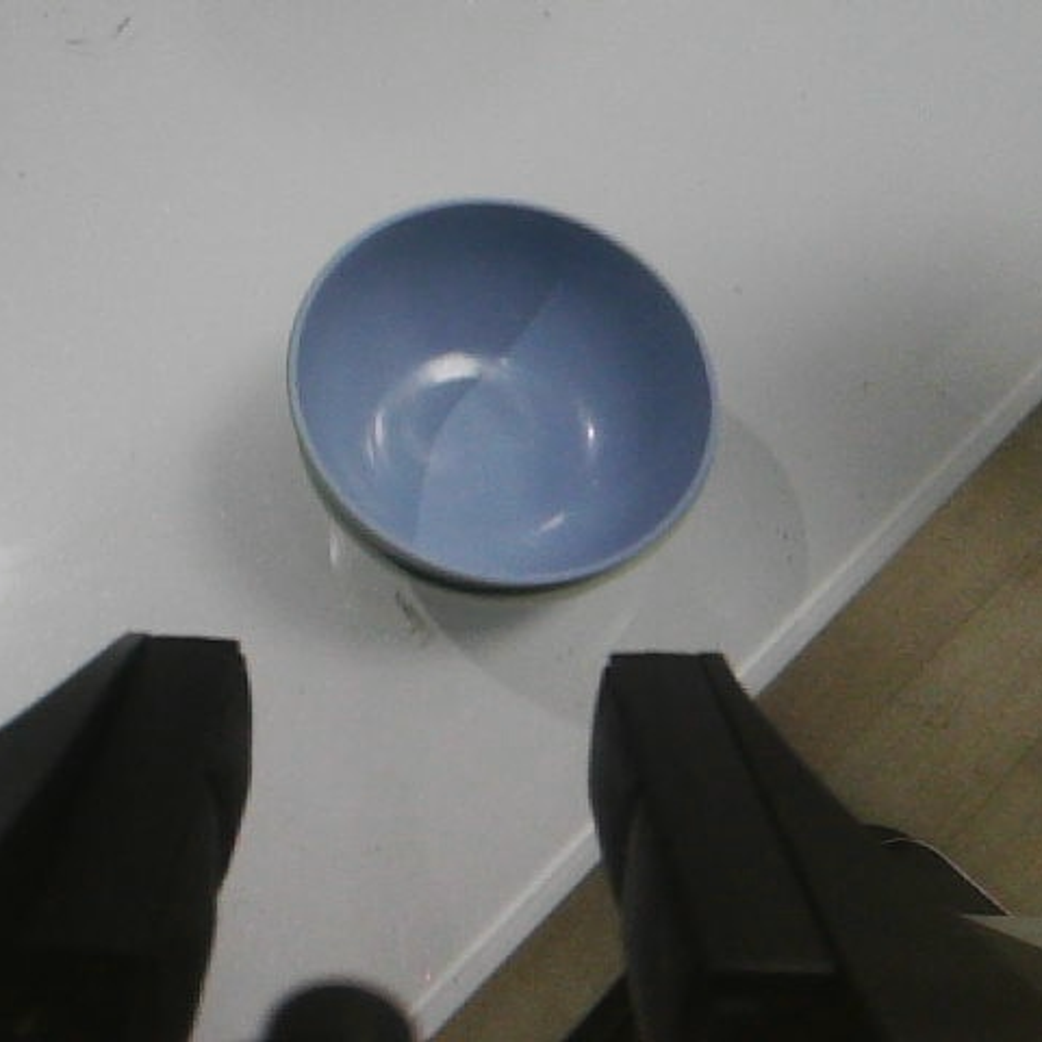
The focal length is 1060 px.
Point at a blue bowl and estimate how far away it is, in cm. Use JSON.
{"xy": [500, 391], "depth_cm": 38.4}
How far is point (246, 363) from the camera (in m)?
0.41
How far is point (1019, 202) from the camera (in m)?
0.44
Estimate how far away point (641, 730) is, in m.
0.10
